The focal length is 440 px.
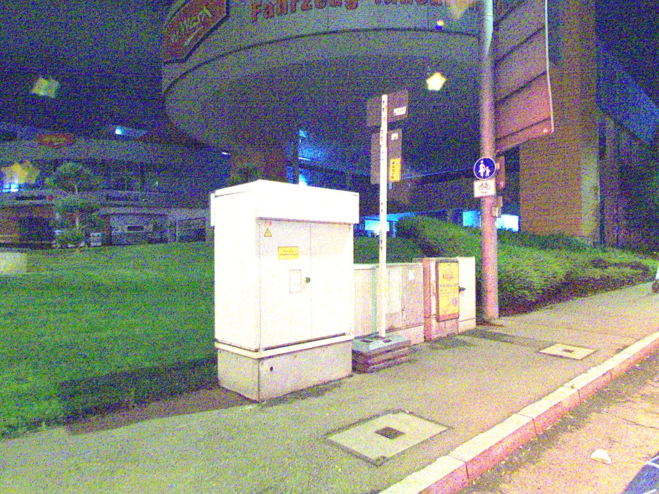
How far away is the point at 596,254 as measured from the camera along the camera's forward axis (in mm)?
18488

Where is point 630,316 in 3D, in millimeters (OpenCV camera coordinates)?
(5882, 1304, 8974)

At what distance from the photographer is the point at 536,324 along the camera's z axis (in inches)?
309

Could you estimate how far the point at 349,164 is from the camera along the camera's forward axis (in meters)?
53.0

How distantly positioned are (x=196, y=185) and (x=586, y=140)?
132 feet

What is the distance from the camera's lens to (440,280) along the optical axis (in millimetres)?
6714

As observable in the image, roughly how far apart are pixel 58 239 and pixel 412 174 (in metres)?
53.5

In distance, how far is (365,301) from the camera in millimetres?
5469

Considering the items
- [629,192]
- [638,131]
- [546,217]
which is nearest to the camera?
[546,217]

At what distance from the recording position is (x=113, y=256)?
11006 mm

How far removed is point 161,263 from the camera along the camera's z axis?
10039 mm

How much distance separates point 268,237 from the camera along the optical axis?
13.0ft

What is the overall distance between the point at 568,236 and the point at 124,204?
140 ft

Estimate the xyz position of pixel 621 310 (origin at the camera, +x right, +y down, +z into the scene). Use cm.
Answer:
(613, 129, 964)

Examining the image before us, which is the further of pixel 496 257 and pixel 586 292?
pixel 586 292

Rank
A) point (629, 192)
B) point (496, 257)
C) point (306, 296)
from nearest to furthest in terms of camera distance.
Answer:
point (306, 296), point (496, 257), point (629, 192)

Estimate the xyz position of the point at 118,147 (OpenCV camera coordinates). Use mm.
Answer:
(-23137, -10479, 47138)

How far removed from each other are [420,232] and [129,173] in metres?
52.4

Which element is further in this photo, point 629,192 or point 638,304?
point 629,192

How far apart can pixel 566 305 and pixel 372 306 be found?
22.7 feet

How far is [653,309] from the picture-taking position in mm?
9787

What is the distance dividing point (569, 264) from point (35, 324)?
13350 millimetres
